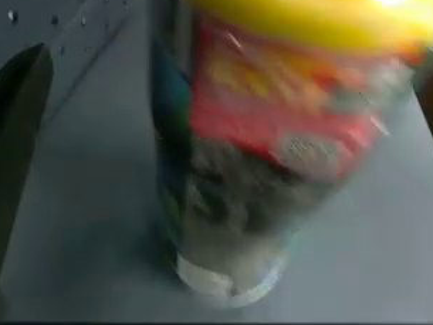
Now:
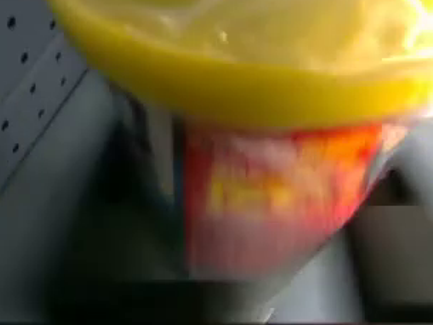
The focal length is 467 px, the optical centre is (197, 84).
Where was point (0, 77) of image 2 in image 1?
[37, 37]
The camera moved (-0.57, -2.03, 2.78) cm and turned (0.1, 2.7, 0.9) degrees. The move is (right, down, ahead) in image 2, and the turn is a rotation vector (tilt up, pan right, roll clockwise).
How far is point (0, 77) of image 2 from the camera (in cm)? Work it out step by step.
Same point in image 1: (37, 37)
Lens distortion: small
Without the rotation = (37, 37) rotated by (-0.1, -2.7, -0.9) degrees = (11, 40)
Disparity in y = 40 - 77 = -37 px
Pixels from centre = 40 - 84 = -44 px
Depth = (focal length × move down - pixels from centre × move ahead) / disparity = (467 × (-2.03) - (-44) × 2.78) / (-37) = (-948.01 - (-122.32)) / (-37) = -825.69 / (-37) = 22.3 cm
